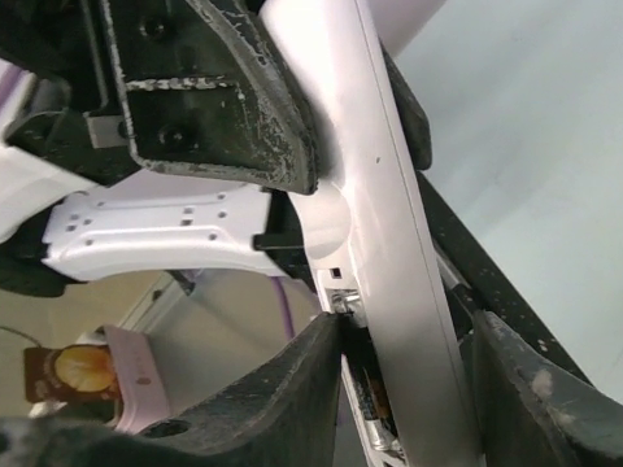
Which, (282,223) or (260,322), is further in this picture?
(260,322)

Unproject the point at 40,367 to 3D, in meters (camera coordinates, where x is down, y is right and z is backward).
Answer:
(0.154, -0.303, -0.688)

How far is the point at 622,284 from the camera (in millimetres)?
358

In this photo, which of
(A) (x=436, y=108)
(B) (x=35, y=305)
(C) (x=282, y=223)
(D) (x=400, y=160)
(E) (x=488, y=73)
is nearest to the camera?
(D) (x=400, y=160)

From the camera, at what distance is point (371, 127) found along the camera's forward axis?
0.407 ft

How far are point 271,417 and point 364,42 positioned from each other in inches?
3.32

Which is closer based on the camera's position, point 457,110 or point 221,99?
point 221,99

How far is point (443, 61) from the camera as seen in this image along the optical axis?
59.3 cm

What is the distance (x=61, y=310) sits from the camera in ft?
2.996

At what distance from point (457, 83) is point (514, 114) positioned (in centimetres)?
9.3

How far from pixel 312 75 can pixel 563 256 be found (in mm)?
338

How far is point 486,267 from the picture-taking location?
17.85 inches

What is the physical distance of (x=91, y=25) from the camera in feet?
0.588

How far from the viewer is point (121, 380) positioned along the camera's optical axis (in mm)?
715

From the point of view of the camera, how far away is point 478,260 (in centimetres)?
46.2

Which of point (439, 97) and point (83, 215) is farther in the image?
point (439, 97)

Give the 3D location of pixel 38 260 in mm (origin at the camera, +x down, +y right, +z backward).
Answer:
(22, -212, -483)

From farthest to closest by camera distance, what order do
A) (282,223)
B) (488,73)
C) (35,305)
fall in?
(35,305) > (488,73) > (282,223)

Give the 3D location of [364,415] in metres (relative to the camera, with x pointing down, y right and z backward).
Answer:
(0.047, 0.014, -0.143)

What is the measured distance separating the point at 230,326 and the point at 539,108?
0.432 metres

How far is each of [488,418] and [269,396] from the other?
51 millimetres

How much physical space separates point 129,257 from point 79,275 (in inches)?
2.18

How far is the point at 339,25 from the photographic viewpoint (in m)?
0.126
